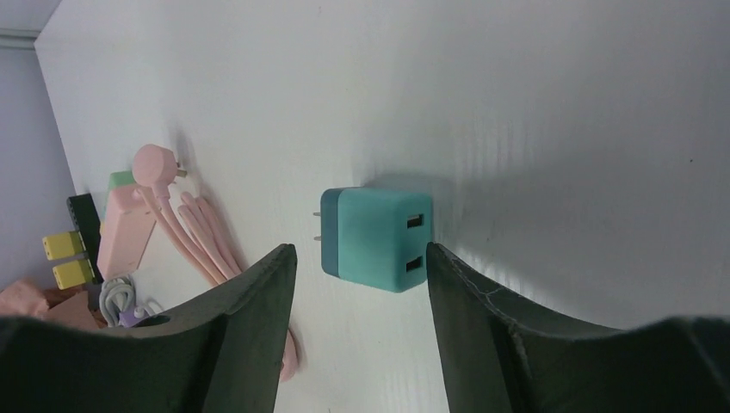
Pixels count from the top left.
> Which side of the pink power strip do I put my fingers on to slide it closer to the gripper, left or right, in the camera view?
Left.
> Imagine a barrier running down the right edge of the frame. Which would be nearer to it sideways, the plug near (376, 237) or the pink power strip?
The plug.
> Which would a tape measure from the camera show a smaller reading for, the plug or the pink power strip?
The plug.
